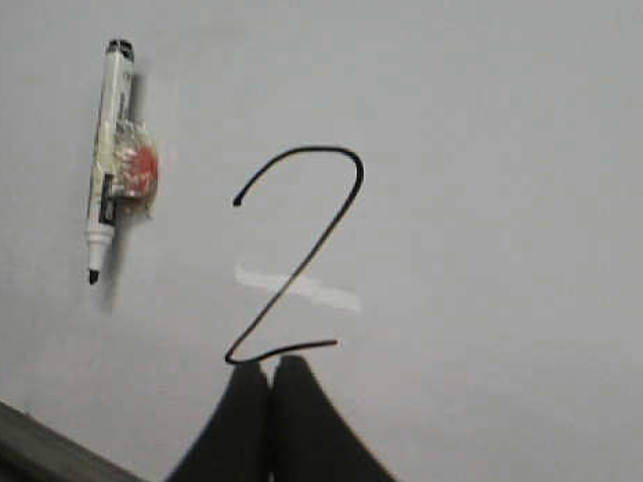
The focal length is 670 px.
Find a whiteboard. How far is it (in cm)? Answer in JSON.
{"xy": [488, 90], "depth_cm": 26.7}
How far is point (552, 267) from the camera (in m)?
0.239
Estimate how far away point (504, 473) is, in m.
0.234
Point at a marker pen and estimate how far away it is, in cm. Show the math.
Location: (111, 158)
Edge pixels: (93, 284), (122, 41)
Span in the image = sqrt((122 - 93)^2 + (284 - 41)^2) = 245 px
Actual span: about 13.2 cm
Depth = focal length * actual span / span in the image = 670 * 13.2 / 245 = 36.1 cm
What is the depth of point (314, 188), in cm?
30.4
